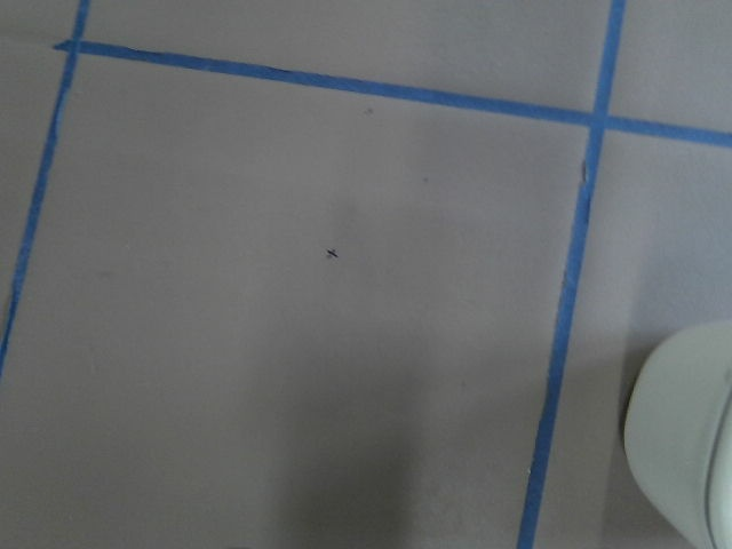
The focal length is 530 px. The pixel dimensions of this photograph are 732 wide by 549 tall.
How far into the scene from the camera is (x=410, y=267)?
14.81 inches

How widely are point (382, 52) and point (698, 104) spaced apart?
0.224 meters

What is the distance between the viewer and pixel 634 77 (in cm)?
36.9

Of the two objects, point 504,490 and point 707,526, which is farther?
point 504,490

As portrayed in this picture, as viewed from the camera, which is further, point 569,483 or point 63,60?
point 63,60

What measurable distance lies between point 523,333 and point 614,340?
6.0cm

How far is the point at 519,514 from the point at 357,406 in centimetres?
13.0

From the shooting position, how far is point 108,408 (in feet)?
1.287

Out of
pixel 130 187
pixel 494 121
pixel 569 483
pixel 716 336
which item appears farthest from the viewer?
pixel 130 187

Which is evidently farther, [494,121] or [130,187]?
[130,187]

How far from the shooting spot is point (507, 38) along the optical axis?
0.382 metres

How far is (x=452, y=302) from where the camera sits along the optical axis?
0.371 meters

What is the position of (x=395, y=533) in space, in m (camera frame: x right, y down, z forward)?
(0.019, 0.179, 0.362)

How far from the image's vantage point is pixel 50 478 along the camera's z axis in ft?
1.289

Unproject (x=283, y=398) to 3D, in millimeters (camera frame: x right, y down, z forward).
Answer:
(-60, 90, 379)

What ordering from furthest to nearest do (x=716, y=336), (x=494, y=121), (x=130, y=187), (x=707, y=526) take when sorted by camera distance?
(x=130, y=187) > (x=494, y=121) > (x=716, y=336) > (x=707, y=526)

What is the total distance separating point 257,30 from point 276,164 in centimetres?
10.6

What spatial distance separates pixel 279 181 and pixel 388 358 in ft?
0.500

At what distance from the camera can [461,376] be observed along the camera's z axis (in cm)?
36.6

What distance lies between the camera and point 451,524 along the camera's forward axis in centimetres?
35.9

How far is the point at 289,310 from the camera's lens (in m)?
0.383

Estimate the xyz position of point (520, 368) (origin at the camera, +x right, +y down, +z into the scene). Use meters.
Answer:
(0.105, 0.066, 0.362)

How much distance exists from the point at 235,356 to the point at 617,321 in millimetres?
268
